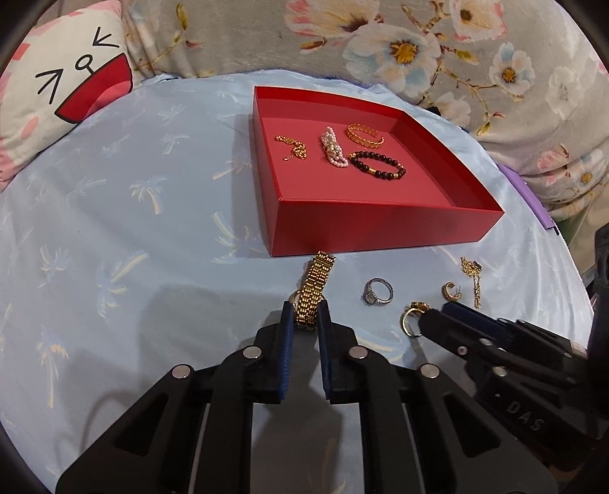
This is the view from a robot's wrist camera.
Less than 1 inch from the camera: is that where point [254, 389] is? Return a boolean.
False
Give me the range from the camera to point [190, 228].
6.0 inches.
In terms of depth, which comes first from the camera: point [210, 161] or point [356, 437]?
Point [356, 437].
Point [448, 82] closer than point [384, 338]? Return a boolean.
False
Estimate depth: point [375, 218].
5.6 inches.
